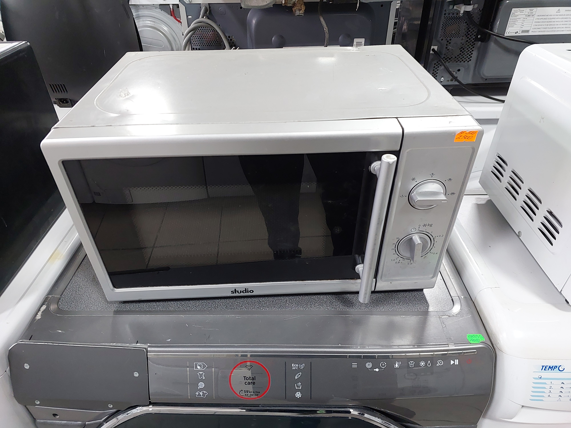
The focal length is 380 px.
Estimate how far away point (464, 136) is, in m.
0.394
